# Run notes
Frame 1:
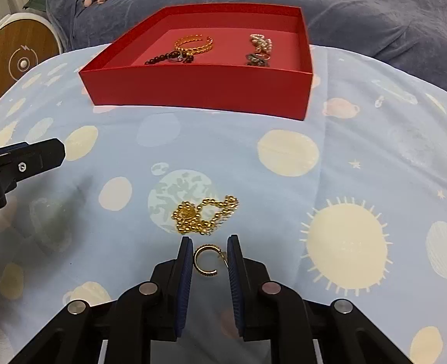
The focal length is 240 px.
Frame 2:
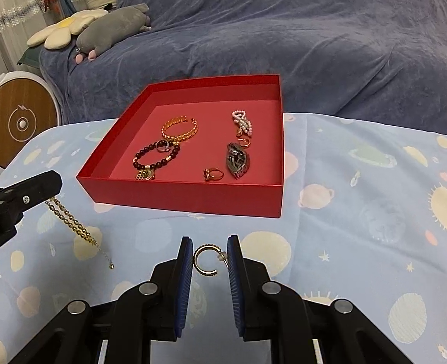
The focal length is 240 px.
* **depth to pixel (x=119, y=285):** 20 cm
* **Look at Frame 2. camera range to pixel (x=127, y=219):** 26 cm
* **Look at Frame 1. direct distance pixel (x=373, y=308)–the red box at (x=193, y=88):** 22 cm
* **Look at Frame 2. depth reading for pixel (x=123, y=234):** 25 cm
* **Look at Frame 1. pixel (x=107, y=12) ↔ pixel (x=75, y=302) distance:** 110 cm
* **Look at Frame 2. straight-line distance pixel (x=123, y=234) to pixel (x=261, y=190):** 16 cm
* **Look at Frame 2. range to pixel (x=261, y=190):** 21 cm
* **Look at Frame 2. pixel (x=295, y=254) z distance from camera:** 21 cm
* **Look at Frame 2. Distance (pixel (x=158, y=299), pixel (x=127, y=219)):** 21 cm
